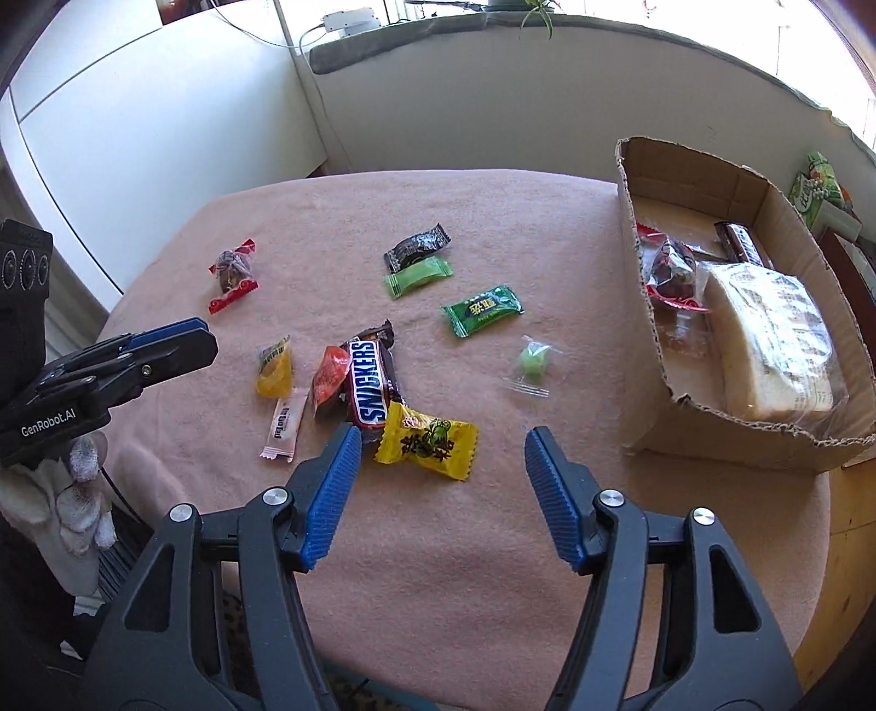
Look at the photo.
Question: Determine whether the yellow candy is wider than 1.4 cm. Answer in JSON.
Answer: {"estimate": true}

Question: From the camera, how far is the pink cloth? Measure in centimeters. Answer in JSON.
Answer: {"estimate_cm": 12.9}

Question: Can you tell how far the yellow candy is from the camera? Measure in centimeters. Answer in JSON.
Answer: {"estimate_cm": 14.7}

